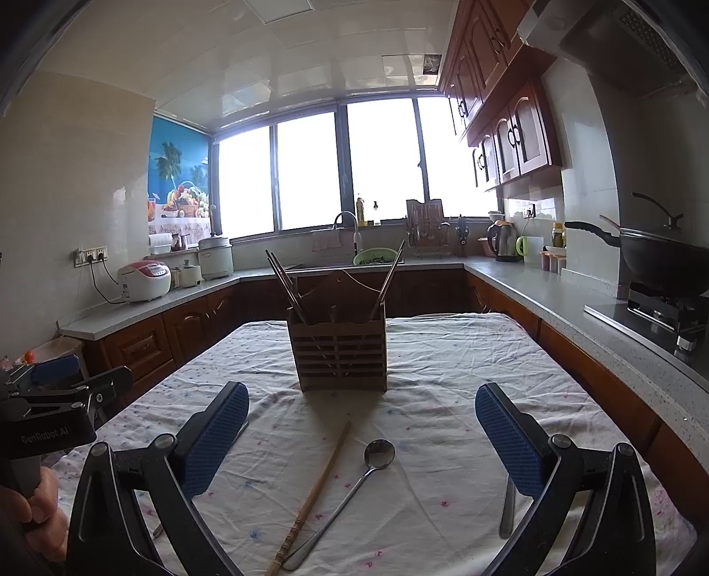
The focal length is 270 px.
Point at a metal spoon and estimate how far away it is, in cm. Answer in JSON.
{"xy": [380, 453], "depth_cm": 25.6}
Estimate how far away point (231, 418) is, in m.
0.088
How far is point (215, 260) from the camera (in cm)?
170.0
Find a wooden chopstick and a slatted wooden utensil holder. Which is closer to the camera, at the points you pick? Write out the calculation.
Wooden chopstick: pixel (316, 491), depth ≈ 21.9 cm
Slatted wooden utensil holder: pixel (336, 355), depth ≈ 39.8 cm
Depths: 21.9 < 39.8
Closer to the camera: wooden chopstick
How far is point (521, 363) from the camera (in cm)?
41.8
